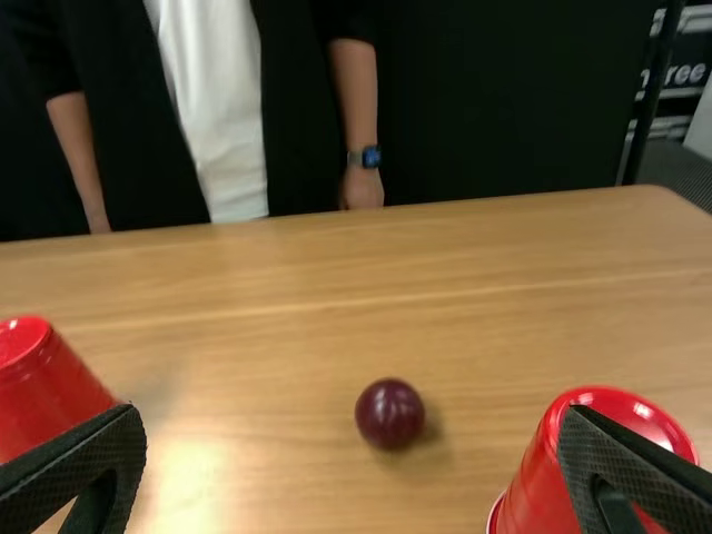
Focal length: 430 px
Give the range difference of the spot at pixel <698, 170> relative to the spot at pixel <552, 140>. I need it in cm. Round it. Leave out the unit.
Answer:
60
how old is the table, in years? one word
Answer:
Unknown
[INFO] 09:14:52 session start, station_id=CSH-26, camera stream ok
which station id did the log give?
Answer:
CSH-26
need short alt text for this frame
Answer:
Robot gripper view of a wooden table
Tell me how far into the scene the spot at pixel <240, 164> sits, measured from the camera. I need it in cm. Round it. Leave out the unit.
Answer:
66
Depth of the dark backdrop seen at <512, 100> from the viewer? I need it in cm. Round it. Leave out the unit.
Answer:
83
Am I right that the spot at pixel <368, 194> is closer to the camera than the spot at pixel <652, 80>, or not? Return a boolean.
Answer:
True
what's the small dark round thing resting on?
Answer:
It's resting on the wooden table.
